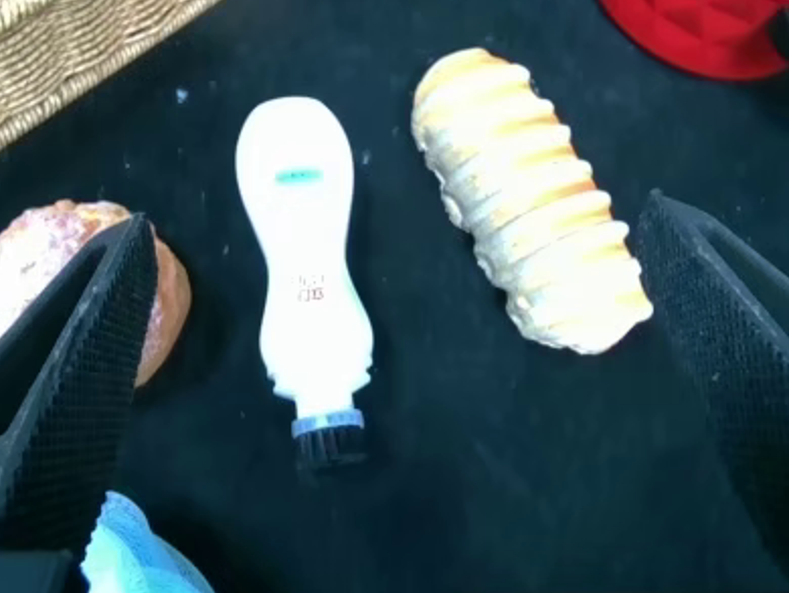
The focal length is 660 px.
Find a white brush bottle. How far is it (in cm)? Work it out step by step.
Position in the image: (302, 262)
Edge pixels: (286, 97), (327, 463)
Apparent size = √((327 - 286)² + (463 - 97)²) = 368 px
True size ≈ 14.8 cm
Distance from the camera = focal length × true size / apparent size = 660 × 14.8 / 368 = 26.5 cm
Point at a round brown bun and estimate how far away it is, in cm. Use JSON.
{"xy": [23, 264], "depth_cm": 21.8}
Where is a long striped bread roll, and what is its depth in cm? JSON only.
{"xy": [533, 197], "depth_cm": 26.9}
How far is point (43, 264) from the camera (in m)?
0.217
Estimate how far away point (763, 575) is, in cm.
25.6
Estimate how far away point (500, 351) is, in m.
0.279
